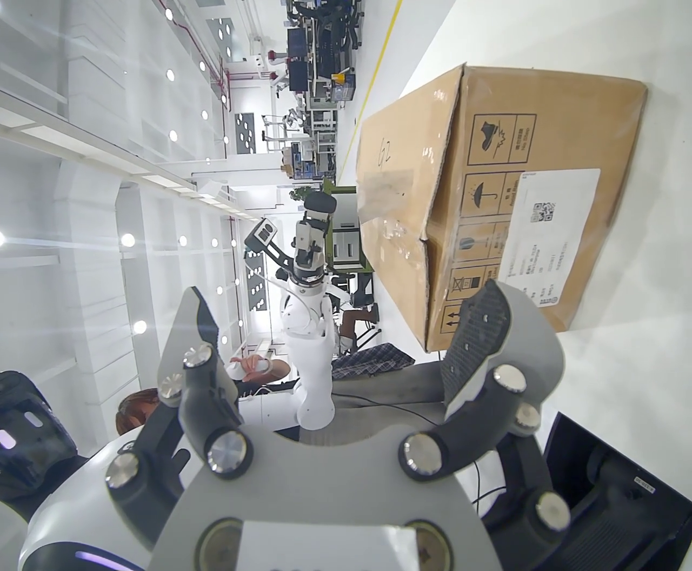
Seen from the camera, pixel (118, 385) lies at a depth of 415 centimetres.
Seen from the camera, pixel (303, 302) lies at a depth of 48 centimetres.
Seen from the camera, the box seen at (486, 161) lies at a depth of 17 centimetres.
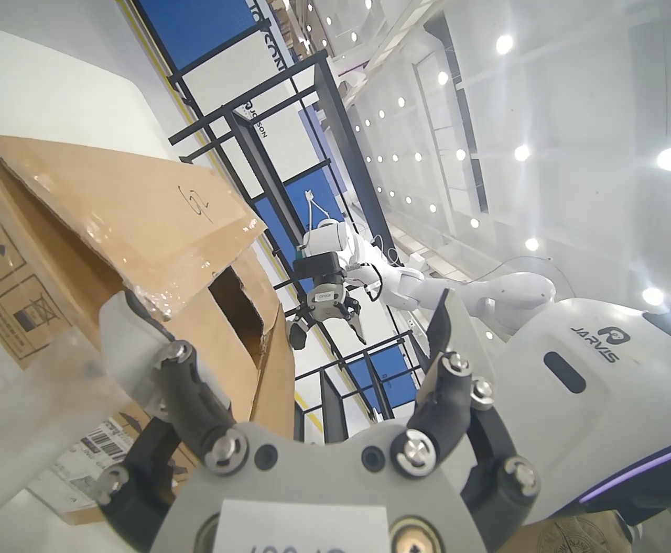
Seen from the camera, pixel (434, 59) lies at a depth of 403 centimetres.
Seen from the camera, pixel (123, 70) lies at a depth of 167 centimetres.
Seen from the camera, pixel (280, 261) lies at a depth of 340 centimetres.
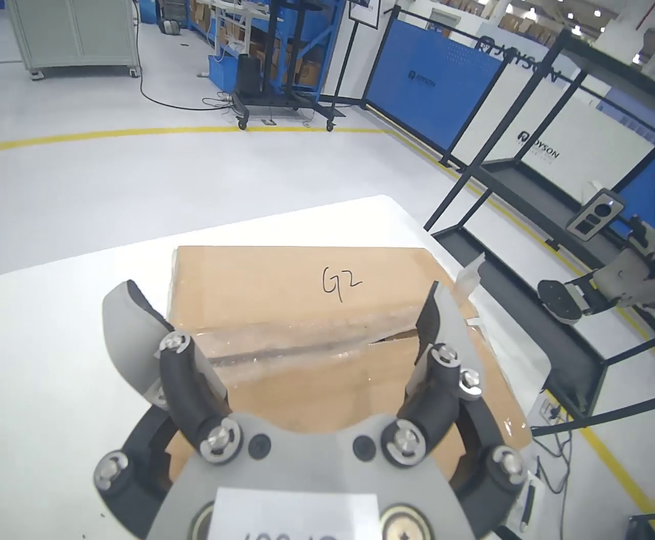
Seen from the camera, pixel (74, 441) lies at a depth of 23 centimetres.
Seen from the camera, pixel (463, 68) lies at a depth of 227 centimetres.
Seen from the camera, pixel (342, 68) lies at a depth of 277 centimetres.
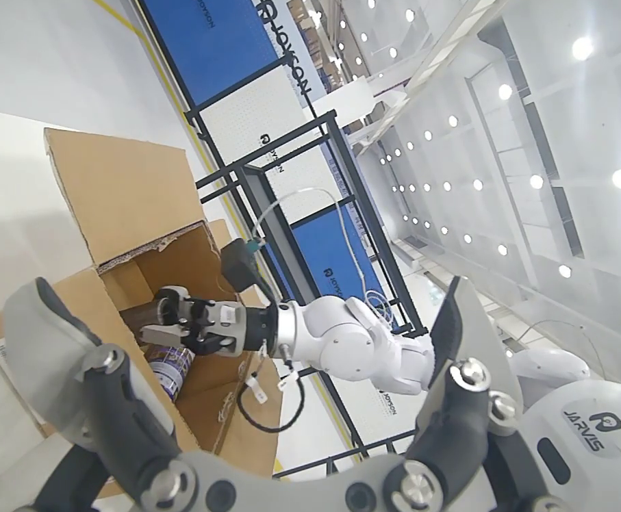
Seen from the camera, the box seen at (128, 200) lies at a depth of 35 centimetres.
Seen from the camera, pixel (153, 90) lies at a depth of 264 centimetres.
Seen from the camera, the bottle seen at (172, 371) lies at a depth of 46 centimetres.
